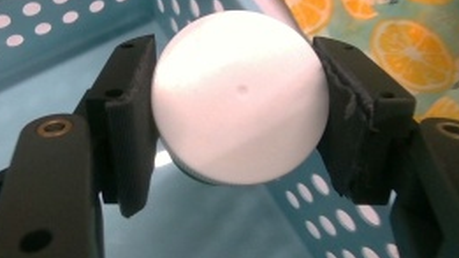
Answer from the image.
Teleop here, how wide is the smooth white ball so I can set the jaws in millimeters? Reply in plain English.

Approximately 37 millimetres.

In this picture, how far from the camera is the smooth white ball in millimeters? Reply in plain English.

Maybe 77 millimetres.

